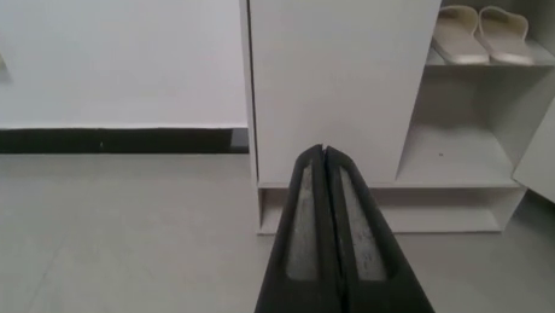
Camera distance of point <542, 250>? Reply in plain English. 0.740 m from the camera.
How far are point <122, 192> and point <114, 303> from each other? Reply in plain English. 0.263 m or so.
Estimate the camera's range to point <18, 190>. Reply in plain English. Depth: 0.866 m.
